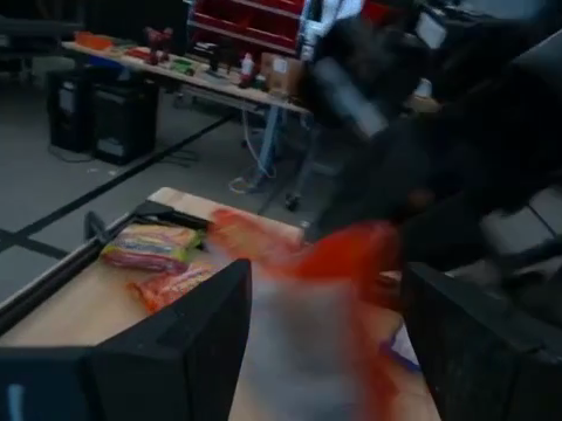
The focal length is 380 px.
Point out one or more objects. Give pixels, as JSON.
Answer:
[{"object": "packet", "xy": [329, 263]}]

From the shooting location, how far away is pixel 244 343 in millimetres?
94

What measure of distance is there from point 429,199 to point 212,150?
3.63 metres

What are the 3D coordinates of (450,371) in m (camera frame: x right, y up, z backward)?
(0.036, -0.035, -0.079)

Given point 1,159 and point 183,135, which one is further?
point 183,135

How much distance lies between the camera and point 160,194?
83.1 centimetres

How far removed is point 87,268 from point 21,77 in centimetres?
447.6

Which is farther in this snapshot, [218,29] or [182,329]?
[218,29]

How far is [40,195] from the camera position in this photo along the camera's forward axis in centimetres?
238.2

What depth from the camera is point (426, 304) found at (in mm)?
88

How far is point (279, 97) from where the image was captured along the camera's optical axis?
2819 millimetres

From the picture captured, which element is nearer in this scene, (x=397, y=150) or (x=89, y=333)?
(x=397, y=150)

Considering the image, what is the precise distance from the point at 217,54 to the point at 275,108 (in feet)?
2.31

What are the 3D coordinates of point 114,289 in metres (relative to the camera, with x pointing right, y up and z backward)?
(-0.244, -0.116, -0.564)

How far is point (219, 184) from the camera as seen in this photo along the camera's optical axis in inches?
120.93

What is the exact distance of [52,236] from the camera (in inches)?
81.12

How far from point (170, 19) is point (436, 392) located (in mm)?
3553

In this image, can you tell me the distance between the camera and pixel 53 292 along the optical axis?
0.53 metres
